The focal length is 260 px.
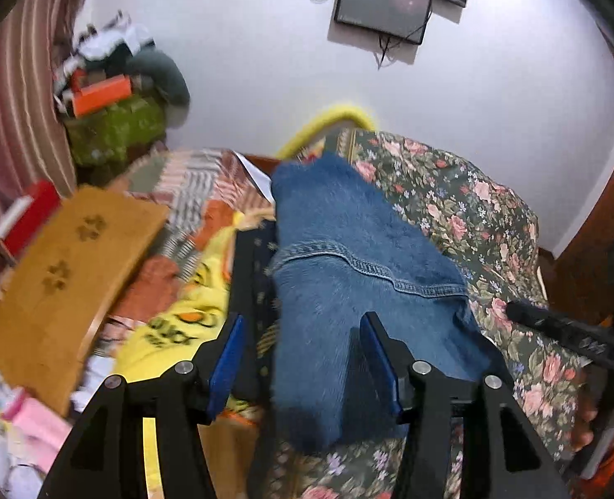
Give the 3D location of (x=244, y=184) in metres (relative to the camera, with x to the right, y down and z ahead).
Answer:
(-0.169, -0.175, 0.660)

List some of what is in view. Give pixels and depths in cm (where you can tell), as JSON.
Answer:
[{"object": "floral bedspread", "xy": [488, 235], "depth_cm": 48.9}, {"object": "screen", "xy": [381, 11]}, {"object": "wooden lap table", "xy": [74, 286]}]

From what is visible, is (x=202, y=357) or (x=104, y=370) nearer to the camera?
(x=202, y=357)

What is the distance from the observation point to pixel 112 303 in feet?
1.06

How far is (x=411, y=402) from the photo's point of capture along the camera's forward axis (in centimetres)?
6.4

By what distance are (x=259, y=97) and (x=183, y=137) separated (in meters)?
0.50

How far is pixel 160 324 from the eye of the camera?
27.7cm

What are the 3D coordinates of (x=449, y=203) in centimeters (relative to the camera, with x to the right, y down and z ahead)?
(32.6, -10.7, 51.0)

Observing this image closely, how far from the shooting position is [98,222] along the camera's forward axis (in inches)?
16.06

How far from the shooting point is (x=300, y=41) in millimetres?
858

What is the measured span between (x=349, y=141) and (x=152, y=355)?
0.51 m

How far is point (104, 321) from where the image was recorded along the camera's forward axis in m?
0.31

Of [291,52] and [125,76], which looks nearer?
[125,76]

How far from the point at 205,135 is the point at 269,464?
4.676ft

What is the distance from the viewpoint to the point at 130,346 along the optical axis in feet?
0.81

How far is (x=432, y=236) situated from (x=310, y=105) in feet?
3.10

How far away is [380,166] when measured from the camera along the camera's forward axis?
0.47m

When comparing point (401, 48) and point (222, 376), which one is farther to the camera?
point (401, 48)
